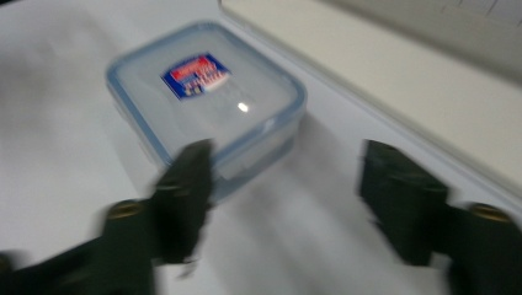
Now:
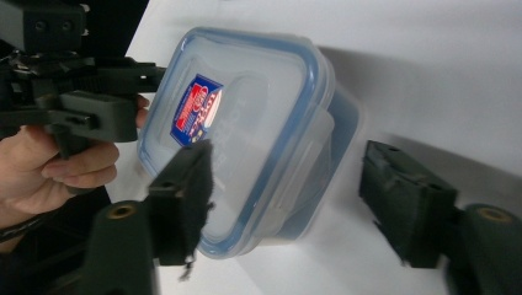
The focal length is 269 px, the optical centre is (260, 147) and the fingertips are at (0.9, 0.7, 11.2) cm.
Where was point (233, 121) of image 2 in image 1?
[232, 97]
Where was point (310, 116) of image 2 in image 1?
[289, 121]
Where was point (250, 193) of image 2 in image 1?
[228, 144]
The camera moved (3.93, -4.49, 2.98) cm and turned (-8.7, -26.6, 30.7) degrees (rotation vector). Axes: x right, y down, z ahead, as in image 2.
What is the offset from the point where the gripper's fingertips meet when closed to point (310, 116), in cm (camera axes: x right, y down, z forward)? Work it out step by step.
In image 1: (289, 121)
Lens distortion: small
Without the rotation = (289, 121) rotated by (8.7, 26.6, -30.7) degrees = (394, 21)
Parallax in y = 21 − 116 = -95 px
Pixels from centre = 21 − 147 = -126 px
Depth = (focal length × move down − pixels from centre × move ahead) / parallax = (269 × (-4.49) − (-126) × 2.98) / (-95) = (-1207.81 − (-375.48)) / (-95) = -832.33 / (-95) = 8.8 cm
Right of the camera = (x − centre x) × depth / focal length = (310 − 260) × 8.8 / 269 = 1.6 cm
Down from the camera = (y − centre y) × depth / focal length = (116 − 147) × 8.8 / 269 = -1.0 cm
Offset = (right, down, depth) − fingertips = (1.6, -1.0, 8.8) − (0.9, 0.7, 11.2) = (0.7, -1.7, -2.4) cm
Would closing now pinch that exact spot? no
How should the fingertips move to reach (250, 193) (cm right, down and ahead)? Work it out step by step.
In image 1: (228, 144)
Lens distortion: small
Without the rotation = (228, 144) rotated by (8.7, 26.6, -30.7) degrees = (343, 86)
Parallax in y = 86 − 193 = -107 px
Pixels from centre = 86 − 147 = -61 px
Depth = (focal length × move down − pixels from centre × move ahead) / parallax = (269 × (-4.49) − (-61) × 2.98) / (-107) = (-1207.81 − (-181.78)) / (-107) = -1026.03 / (-107) = 9.6 cm
Right of the camera = (x − centre x) × depth / focal length = (250 − 260) × 9.6 / 269 = -0.4 cm
Down from the camera = (y − centre y) × depth / focal length = (193 − 147) × 9.6 / 269 = 1.6 cm
Offset = (right, down, depth) − fingertips = (-0.4, 1.6, 9.6) − (0.9, 0.7, 11.2) = (-1.3, 0.9, -1.6) cm
Would closing now pinch that exact spot? yes
